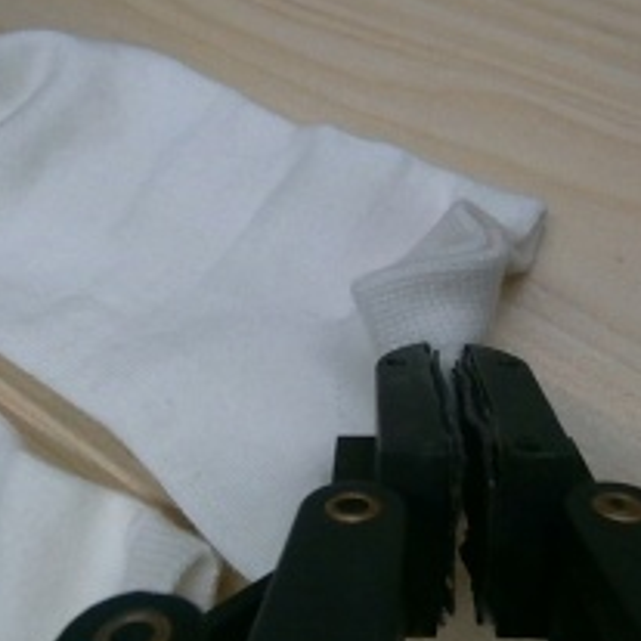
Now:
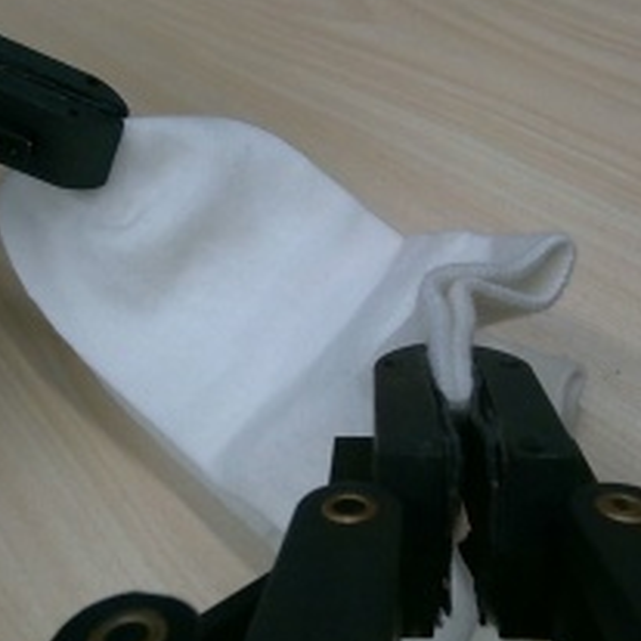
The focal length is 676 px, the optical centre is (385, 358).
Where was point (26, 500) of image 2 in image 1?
out of view
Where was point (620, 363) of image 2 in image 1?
hidden
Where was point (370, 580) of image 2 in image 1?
on the gripper
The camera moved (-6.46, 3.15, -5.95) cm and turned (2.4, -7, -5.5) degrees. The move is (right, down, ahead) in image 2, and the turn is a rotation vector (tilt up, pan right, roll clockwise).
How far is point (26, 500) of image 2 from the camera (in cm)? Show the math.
Same point in image 1: out of view, so can't triangulate
Estimated depth ~ 19.3 cm
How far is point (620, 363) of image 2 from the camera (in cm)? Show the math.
Same point in image 1: hidden, so can't triangulate
Estimated depth ~ 17.9 cm
